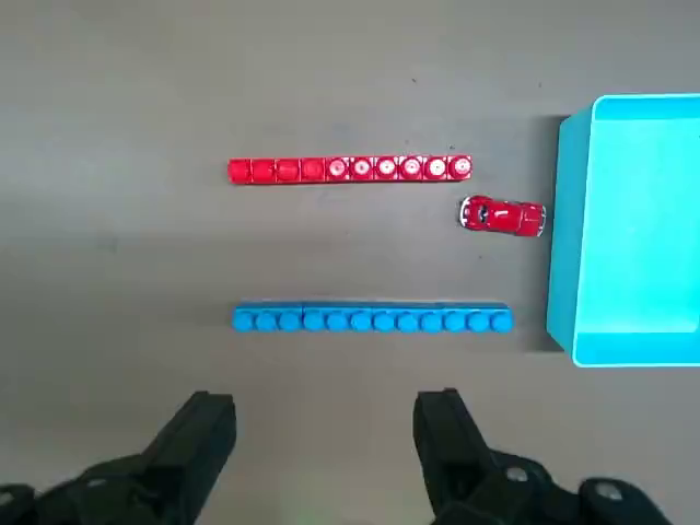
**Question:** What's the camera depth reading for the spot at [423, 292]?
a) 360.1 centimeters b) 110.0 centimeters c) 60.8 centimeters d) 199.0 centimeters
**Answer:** c

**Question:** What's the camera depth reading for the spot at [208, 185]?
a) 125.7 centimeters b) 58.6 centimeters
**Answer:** b

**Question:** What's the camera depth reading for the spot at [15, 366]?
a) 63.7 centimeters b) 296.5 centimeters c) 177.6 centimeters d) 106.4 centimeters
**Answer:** a

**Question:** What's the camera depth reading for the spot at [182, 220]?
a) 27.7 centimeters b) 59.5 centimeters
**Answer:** b

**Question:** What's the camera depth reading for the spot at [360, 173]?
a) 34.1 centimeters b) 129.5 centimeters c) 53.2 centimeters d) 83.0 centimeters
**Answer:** c

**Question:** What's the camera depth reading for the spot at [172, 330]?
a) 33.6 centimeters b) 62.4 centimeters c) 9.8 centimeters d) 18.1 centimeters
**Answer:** b

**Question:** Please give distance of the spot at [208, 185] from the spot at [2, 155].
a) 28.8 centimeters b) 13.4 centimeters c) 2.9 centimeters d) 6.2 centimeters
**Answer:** a

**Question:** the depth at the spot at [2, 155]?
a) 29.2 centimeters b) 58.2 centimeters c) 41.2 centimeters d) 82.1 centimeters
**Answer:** b

